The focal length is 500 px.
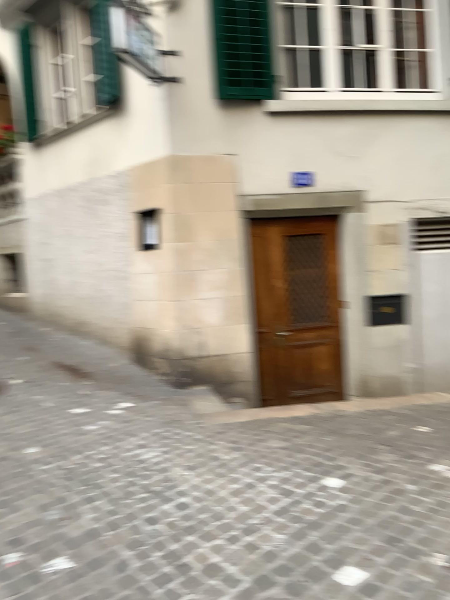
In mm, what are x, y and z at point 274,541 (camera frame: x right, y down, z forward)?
(226, 1118, 2258)

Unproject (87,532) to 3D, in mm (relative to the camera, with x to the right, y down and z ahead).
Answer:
(-665, 1155, 2426)

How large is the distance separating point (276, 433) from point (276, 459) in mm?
484

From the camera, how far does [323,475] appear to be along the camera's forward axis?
9.45 feet

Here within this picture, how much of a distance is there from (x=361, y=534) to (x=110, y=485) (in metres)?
1.42

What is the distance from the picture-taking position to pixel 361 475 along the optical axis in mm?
2863

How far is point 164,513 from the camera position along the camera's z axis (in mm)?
2547

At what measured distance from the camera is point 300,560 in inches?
83.3

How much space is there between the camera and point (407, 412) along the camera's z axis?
407 centimetres

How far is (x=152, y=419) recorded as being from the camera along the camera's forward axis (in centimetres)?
403

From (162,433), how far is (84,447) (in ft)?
1.83

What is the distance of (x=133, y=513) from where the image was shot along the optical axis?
8.42 ft

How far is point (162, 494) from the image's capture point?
2744 mm

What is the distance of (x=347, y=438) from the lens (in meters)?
3.49

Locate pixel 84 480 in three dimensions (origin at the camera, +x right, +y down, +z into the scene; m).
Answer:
(-0.82, 1.10, 2.96)
